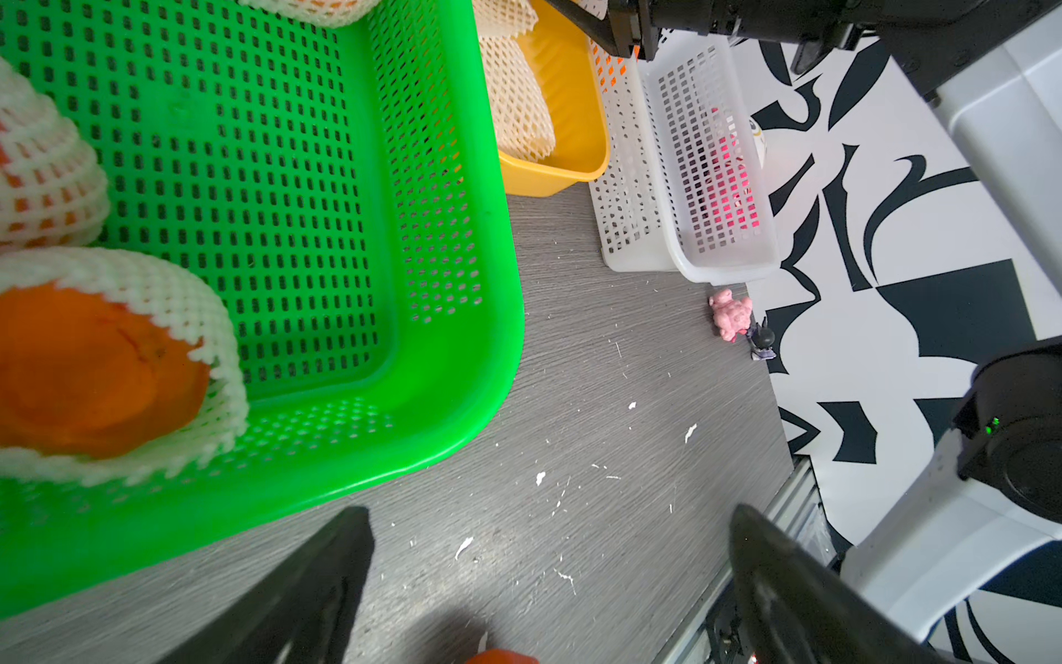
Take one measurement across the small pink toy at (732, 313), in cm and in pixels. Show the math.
True size ≈ 5.7 cm
Endpoints: (714, 322), (751, 305)
Apparent size = √((751 - 714)² + (322 - 305)²) = 41 px
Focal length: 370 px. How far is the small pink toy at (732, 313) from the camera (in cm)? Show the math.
Depth = focal length · true size / apparent size = 370 · 5.7 / 41 = 51.4 cm
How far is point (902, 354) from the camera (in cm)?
56.2
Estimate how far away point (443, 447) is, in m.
0.157
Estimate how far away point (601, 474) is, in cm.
34.5
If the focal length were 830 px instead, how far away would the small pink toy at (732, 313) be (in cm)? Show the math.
Depth = focal length · true size / apparent size = 830 · 5.7 / 41 = 115.4 cm
